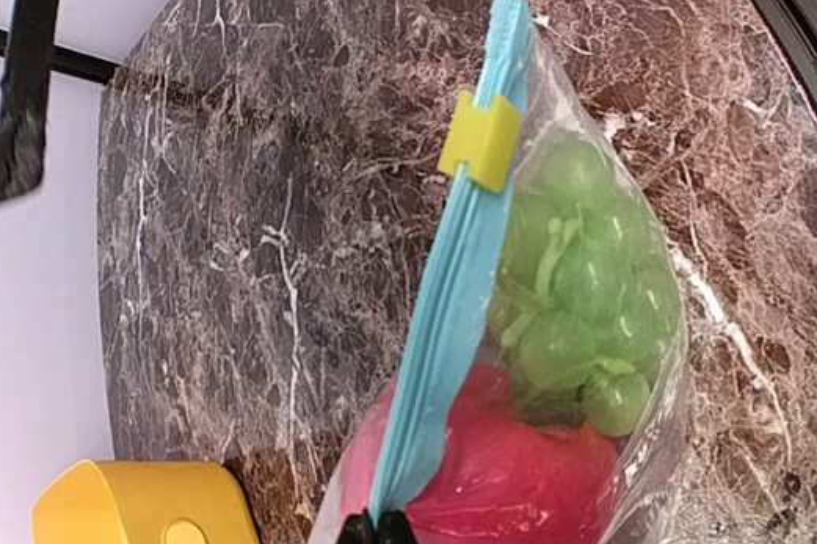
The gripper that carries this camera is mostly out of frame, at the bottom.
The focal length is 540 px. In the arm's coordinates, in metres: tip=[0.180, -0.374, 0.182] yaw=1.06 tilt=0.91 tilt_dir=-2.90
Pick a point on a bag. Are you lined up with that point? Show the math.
Bag: pixel (522, 441)
Spot straight below the gripper: (622, 417)
Gap right in the picture ≈ 0.015 m, after correcting for the viewing angle (in raw pixels, the point is left of the landing spot)
Gap up in the picture ≈ 0.015 m, after correcting for the viewing angle (in raw pixels, the point is below the landing spot)
Picture right, in the arm's axes = (cos(yaw), sin(yaw)) = (cos(1.06), sin(1.06)) = (0.489, 0.872)
Picture up, in the arm's axes = (-sin(yaw), cos(yaw)) = (-0.872, 0.489)
Move = gap right · picture right + gap up · picture up = 0.015 · (0.489, 0.872) + 0.015 · (-0.872, 0.489) = (-0.006, 0.020) m
Goal = tip + move = (0.180, -0.374) + (-0.006, 0.020) = (0.174, -0.354) m
Length of the move = √((-0.006)² + 0.020²) = 0.021 m
Lined up (within 0.02 m)? 0.021 ≥ 0.02, so no
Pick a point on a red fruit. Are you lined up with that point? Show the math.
Red fruit: pixel (515, 511)
Spot straight below the gripper: (622, 417)
Gap right in the picture ≈ 0.016 m, after correcting for the viewing angle (in raw pixels, the point is left of the landing spot)
Gap up in the picture ≈ 0.001 m
Picture right, in the arm's axes = (cos(yaw), sin(yaw)) = (cos(1.06), sin(1.06)) = (0.489, 0.872)
Picture up, in the arm's axes = (-sin(yaw), cos(yaw)) = (-0.872, 0.489)
Move = gap right · picture right + gap up · picture up = 0.016 · (0.489, 0.872) + 0.001 · (-0.872, 0.489) = (0.007, 0.014) m
Goal = tip + move = (0.180, -0.374) + (0.007, 0.014) = (0.187, -0.360) m
Length of the move = √(0.007² + 0.014²) = 0.016 m
Lined up (within 0.02 m)? 0.016 < 0.02, so yes
